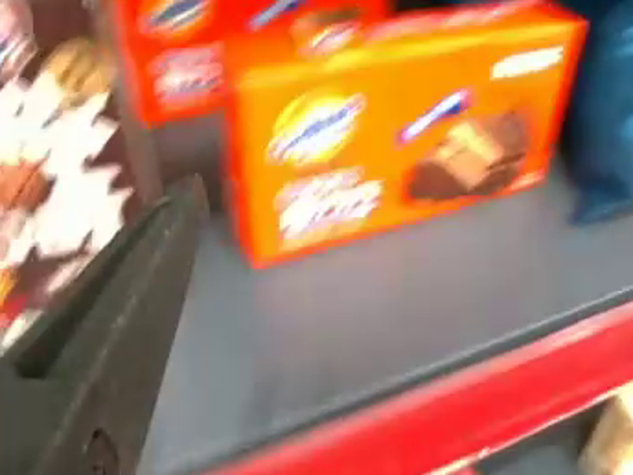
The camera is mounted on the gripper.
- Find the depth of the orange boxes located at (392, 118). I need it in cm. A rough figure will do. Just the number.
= 28
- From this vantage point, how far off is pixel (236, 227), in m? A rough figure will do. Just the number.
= 0.33
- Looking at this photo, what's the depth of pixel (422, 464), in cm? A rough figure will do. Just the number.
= 25
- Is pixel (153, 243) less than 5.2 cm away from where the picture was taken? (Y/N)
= N
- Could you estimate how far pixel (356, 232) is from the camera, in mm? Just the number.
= 316
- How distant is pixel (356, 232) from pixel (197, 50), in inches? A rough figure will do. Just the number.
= 6
